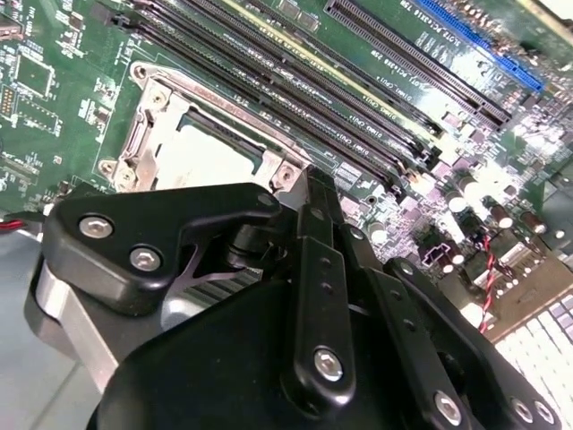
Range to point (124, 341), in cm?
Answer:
I'd say 6.6 cm.
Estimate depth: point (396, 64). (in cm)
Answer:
Its depth is about 14.8 cm.
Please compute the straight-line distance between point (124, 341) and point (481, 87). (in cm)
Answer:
About 16.1 cm, straight-line.
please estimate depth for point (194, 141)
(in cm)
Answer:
It's about 16.6 cm away.
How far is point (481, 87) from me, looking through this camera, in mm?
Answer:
About 150 mm from the camera.
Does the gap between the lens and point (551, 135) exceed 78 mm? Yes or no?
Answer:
yes
